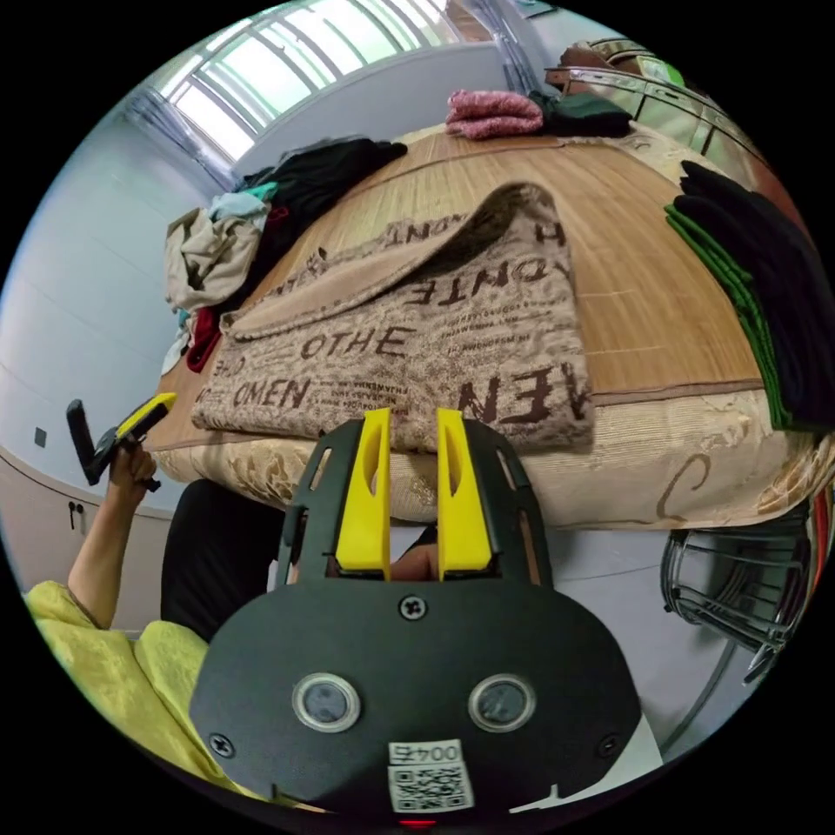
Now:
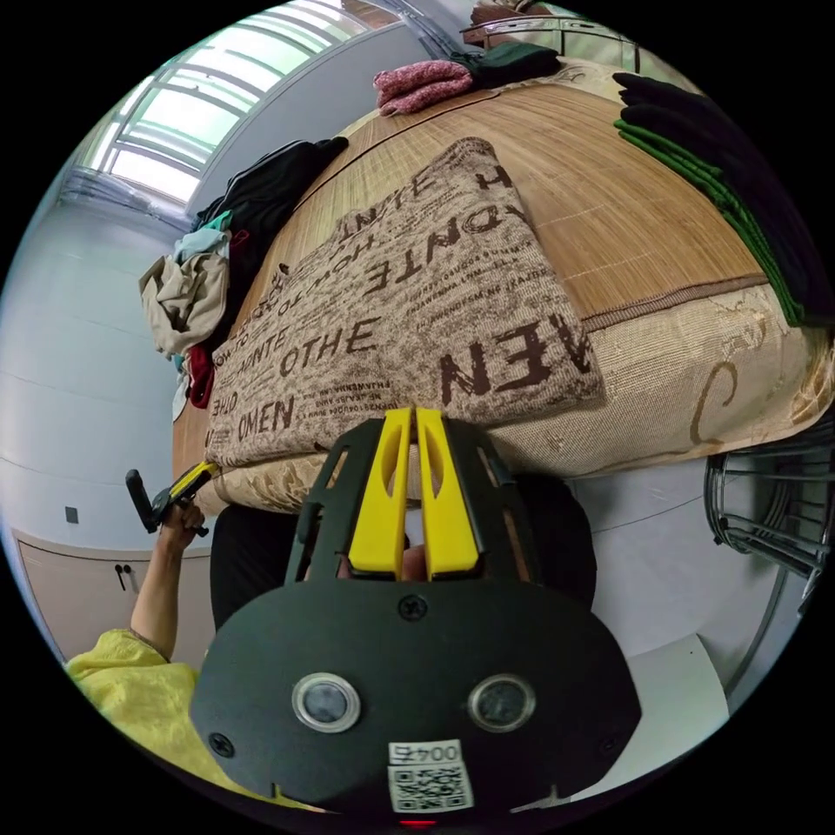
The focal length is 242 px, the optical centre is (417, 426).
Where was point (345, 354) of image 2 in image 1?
[374, 354]
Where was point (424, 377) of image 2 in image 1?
[443, 396]
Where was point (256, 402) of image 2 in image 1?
[266, 374]
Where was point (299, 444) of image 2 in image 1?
[304, 428]
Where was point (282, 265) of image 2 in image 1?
[321, 250]
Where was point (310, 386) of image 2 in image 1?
[331, 375]
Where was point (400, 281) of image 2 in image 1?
[443, 305]
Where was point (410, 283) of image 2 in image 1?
[452, 310]
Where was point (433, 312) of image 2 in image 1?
[466, 342]
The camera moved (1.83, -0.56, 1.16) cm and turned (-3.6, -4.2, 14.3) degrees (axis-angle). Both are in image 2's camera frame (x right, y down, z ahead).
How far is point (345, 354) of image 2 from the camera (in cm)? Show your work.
Same point in image 1: (374, 354)
Lens distortion: small
Corrected for the turn = (374, 354) rotated by (3.6, 4.2, -14.3) degrees = (373, 349)
Parallax in x = 373 - 345 = 28 px
Pixels from centre = 373 - 417 = -44 px
Depth = (focal length * move right - pixels from centre * move ahead) / parallax = (242 * 1.83 - (-44) * 1.16) / 28 = (442.86 - (-51.04)) / 28 = 493.9 / 28 = 17.6 cm
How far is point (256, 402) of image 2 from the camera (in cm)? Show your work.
Same point in image 1: (266, 374)
Lens distortion: too large to triangulate
Estimated depth ~ 24.6 cm
